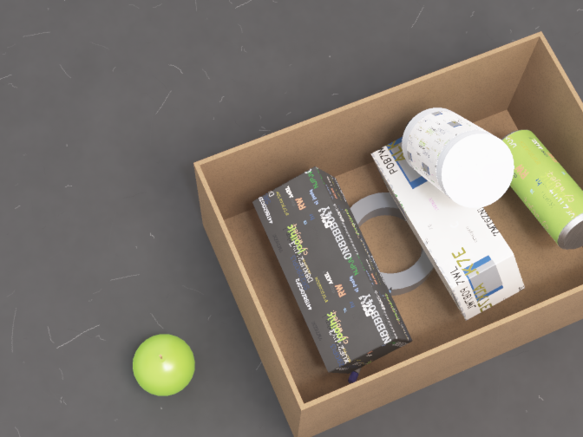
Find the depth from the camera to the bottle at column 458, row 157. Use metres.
Around 0.989 m.

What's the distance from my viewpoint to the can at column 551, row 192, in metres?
1.109 m or so.

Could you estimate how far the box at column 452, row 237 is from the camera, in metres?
It's 1.091 m away.

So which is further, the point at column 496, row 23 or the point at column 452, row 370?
My answer is the point at column 496, row 23.

